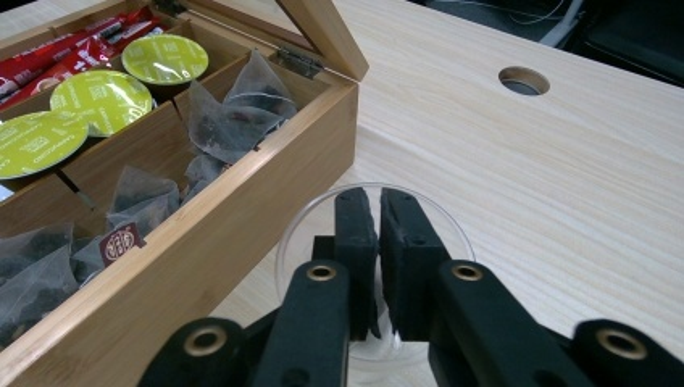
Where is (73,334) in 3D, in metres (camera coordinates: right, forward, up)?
(-0.098, 0.127, -0.051)

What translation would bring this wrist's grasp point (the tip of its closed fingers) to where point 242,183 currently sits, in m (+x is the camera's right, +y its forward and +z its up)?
(-0.056, 0.057, 0.014)

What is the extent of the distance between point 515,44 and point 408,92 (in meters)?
0.165

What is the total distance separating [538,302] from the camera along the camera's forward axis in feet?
0.702

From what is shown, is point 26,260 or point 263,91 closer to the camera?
point 26,260

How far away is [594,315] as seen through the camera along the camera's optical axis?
0.209 metres

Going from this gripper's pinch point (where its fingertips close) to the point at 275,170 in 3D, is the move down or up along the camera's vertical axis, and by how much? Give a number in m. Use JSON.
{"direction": "up", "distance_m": 0.021}

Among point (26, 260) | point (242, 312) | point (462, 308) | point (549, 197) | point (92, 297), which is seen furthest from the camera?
point (549, 197)

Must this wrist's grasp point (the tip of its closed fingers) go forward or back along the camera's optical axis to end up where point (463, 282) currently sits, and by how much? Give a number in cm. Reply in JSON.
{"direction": "back", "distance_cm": 4.4}

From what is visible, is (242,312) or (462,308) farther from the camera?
(242,312)

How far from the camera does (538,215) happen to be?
25.3 cm

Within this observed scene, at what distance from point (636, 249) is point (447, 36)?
0.290 metres

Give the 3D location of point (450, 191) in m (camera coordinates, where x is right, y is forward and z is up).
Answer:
(0.084, 0.265, 0.003)

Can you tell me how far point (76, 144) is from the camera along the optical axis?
6.92 inches

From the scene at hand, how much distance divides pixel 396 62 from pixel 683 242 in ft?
0.920

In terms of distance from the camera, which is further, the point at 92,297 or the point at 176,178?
the point at 176,178

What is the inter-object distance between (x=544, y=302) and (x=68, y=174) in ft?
0.908

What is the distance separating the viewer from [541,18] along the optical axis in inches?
67.83

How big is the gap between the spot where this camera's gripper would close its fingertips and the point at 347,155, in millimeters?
151

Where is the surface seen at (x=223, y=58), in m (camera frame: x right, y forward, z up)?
(-0.089, 0.264, 0.103)

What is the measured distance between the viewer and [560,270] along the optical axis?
227 millimetres

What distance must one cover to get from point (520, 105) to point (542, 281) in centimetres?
18.1

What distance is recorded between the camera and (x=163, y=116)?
8.04 inches

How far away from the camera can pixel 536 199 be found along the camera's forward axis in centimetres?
26.3

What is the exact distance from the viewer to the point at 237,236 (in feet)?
0.619

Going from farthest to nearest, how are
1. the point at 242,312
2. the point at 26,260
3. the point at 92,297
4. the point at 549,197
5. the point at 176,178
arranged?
the point at 549,197 > the point at 176,178 > the point at 242,312 > the point at 26,260 > the point at 92,297

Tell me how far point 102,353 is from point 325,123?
0.506ft
